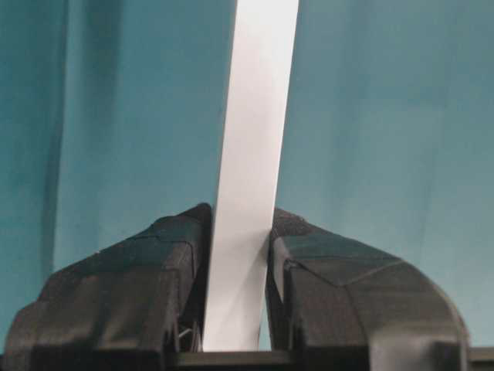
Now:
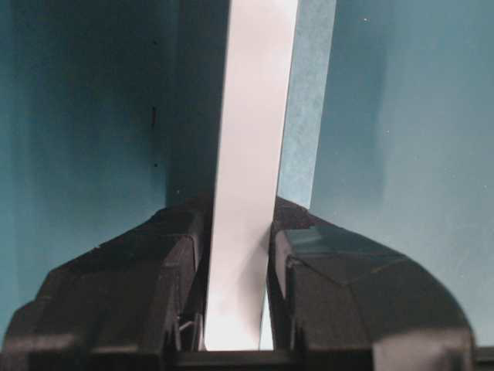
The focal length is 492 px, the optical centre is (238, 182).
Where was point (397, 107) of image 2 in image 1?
[308, 135]
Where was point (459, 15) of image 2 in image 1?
[327, 105]
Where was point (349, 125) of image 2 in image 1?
[291, 141]
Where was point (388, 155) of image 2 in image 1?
[306, 153]
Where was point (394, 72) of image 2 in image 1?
[306, 123]
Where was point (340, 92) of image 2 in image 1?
[288, 129]
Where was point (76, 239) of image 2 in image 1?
[193, 178]
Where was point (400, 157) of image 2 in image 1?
[310, 153]
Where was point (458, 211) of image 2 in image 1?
[333, 175]
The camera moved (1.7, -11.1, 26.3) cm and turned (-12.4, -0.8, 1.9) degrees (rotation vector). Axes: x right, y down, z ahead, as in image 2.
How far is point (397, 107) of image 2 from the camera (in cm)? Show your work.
Same point in image 1: (308, 135)
Lens distortion: small
Without the rotation = (308, 135) rotated by (12.4, 0.8, -1.9) degrees = (315, 21)
Parallax in y = 21 − 107 = -86 px
Pixels from centre = 21 − 182 = -161 px
Depth = (focal length × move down − pixels from centre × move ahead) / parallax = (492 × (-11.1) − (-161) × 26.3) / (-86) = (-5461.2 − (-4234.3)) / (-86) = -1226.9 / (-86) = 14.3 cm
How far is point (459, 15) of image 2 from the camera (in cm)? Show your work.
Same point in image 1: (327, 105)
Lens distortion: small
Without the rotation = (327, 105) rotated by (12.4, 0.8, -1.9) degrees = (335, -13)
Parallax in x = 335 − 459 = -124 px
Pixels from centre = 335 − 238 = 97 px
Depth = (focal length × move right − pixels from centre × move ahead) / parallax = (492 × 1.7 − 97 × 26.3) / (-124) = (836.4 − 2551.1) / (-124) = -1714.7 / (-124) = 13.8 cm
